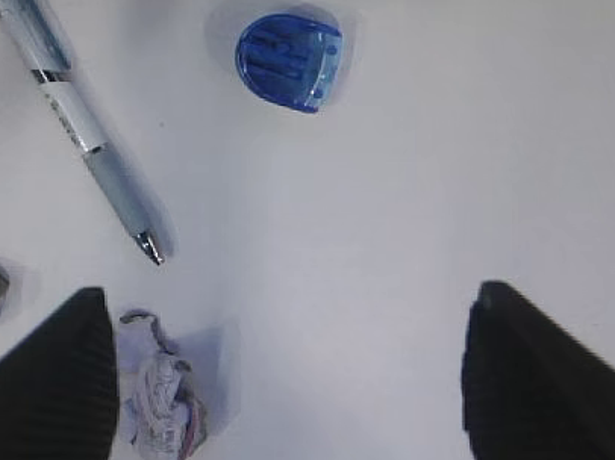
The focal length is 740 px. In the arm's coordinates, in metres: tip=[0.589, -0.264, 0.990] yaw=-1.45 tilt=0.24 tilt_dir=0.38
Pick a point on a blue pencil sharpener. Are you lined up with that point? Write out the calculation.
Blue pencil sharpener: at (291, 62)
Going straight down, the gripper lands at: (304, 120)
Gap right in the image ≈ -0.005 m
Gap up in the image ≈ 0.025 m
Image right, in the arm's axes = (cos(yaw), sin(yaw)) = (cos(-1.45), sin(-1.45)) = (0.121, -0.993)
Image up, in the arm's axes = (-sin(yaw), cos(yaw)) = (0.993, 0.121)
Move = gap right × image right + gap up × image up = -0.005 × (0.121, -0.993) + 0.025 × (0.993, 0.121) = (0.024, 0.008) m
New position = tip + move = (0.589, -0.264) + (0.024, 0.008) = (0.613, -0.256) m
Distance to move = √(0.024² + 0.008²) = 0.025 m
Lined up (within 0.02 m)? 0.025 ≥ 0.02, so no
